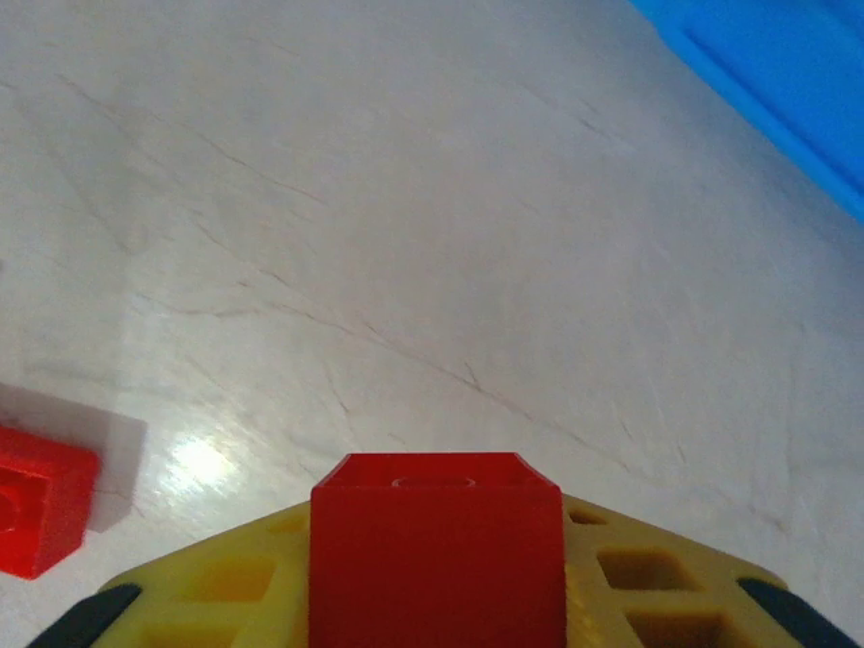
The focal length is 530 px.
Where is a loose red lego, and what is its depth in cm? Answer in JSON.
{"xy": [39, 498], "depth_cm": 14.8}
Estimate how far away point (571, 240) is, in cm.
15.0
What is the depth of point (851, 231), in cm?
14.4
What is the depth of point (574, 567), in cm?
6.5
